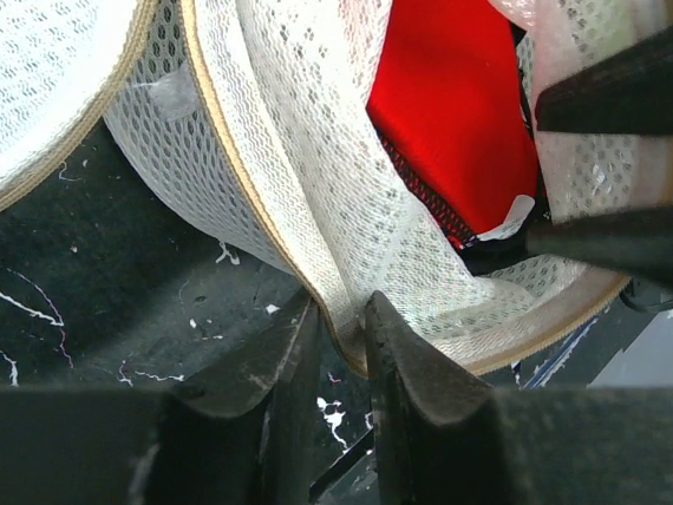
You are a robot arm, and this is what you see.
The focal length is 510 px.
Prompt: In which lateral direction, left or right, does the laundry bag at <213, 43> sit relative to the gripper?
Response: left

Prompt: Along the gripper's forward direction, how far do the fingertips have left to the laundry bag at <213, 43>?
Response: ~0.014 meters

